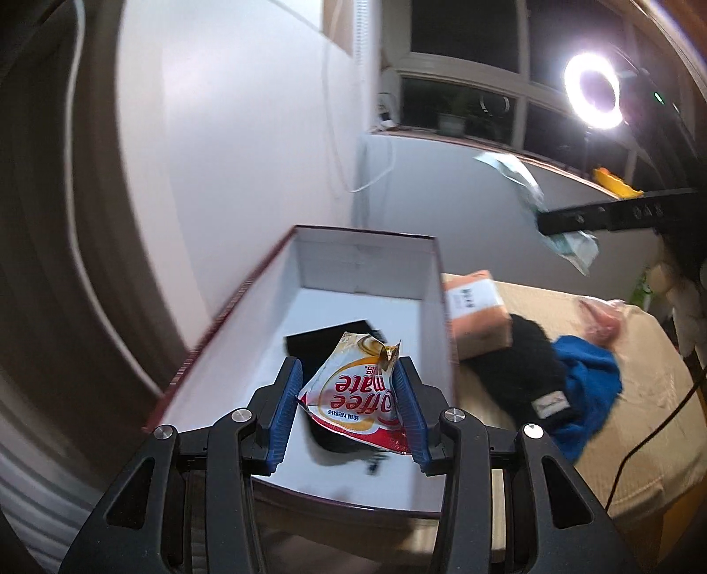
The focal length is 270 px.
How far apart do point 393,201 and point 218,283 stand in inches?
24.10

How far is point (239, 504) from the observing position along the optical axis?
42 mm

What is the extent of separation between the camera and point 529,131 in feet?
3.293

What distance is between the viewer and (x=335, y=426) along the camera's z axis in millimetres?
97

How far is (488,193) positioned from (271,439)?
2.510ft

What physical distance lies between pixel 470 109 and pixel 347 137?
937 mm

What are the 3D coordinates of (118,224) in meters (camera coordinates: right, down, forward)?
(-0.132, -0.040, 0.111)

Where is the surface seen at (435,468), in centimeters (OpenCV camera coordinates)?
(2.5, 4.9, 6.3)

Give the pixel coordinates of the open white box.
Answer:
[429, 283]

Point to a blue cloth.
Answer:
(588, 380)

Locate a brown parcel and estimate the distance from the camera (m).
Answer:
(480, 314), 0.269 m

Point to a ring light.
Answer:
(594, 91)

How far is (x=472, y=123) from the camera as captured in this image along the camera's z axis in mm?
1024

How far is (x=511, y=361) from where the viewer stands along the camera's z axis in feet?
0.837

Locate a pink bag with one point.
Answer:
[601, 318]

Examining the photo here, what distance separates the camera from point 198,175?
6.40 inches

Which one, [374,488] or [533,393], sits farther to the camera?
[533,393]

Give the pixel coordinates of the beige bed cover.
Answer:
[654, 353]

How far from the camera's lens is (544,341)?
26.6cm

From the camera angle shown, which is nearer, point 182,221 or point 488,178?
point 182,221

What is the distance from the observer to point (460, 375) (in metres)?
0.277

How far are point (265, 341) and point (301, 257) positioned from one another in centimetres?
13.4

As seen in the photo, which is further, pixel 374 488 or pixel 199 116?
pixel 374 488
